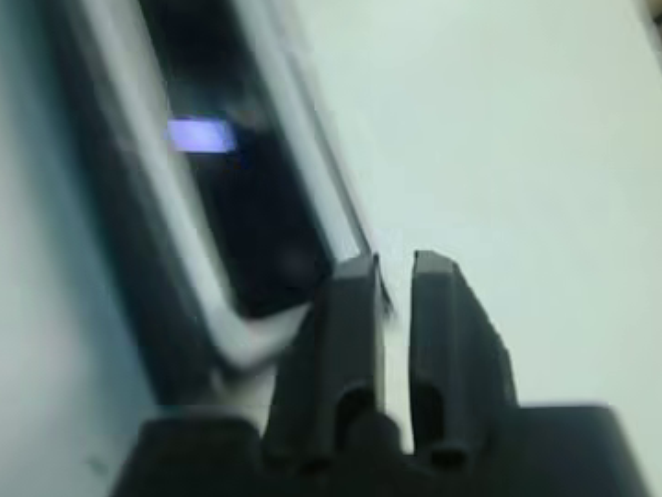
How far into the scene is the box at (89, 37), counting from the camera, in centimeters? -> 9.6 centimeters.
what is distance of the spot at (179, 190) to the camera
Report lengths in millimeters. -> 96 millimeters.
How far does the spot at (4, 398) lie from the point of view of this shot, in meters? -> 0.087 meters.
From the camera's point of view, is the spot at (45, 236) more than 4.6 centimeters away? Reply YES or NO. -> YES.
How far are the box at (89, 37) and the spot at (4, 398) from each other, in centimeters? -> 5.8 centimeters.
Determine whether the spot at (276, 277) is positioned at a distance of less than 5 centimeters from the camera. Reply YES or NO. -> NO.
